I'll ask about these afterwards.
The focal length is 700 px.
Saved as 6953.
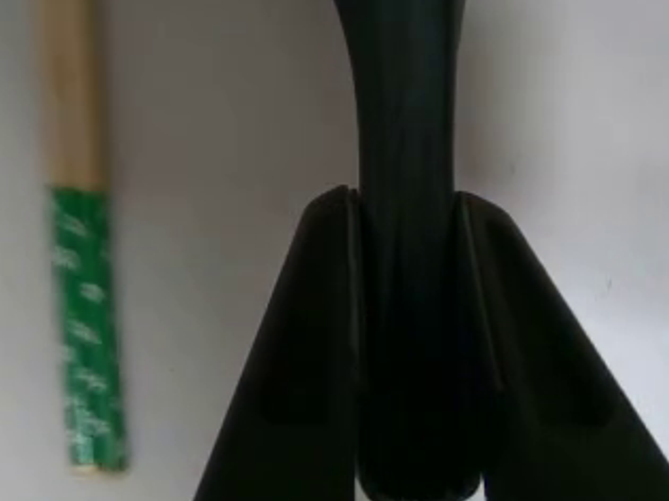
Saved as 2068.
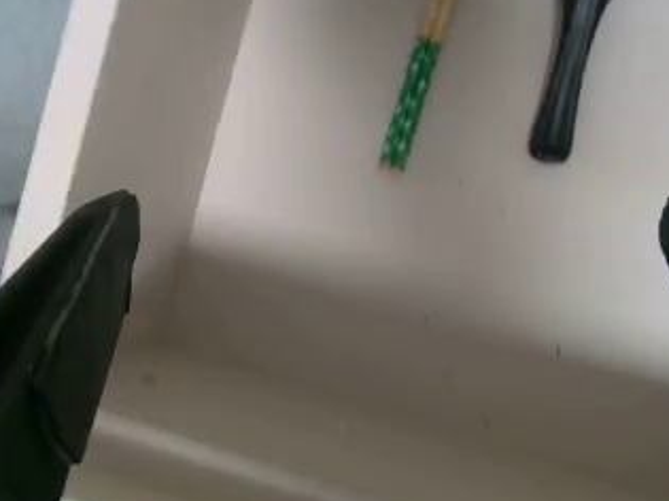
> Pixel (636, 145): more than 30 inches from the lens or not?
nope
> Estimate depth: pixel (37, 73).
34.9 inches
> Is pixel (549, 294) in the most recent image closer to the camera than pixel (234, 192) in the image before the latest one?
nope
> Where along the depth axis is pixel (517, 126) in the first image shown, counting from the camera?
6.6 inches
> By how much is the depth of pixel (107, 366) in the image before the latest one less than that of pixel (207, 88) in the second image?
7.1 inches
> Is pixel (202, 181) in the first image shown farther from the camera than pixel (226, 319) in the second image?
nope
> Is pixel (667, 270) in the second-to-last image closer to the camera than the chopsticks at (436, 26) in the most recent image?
yep
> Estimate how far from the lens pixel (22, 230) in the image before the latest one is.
7.5 inches
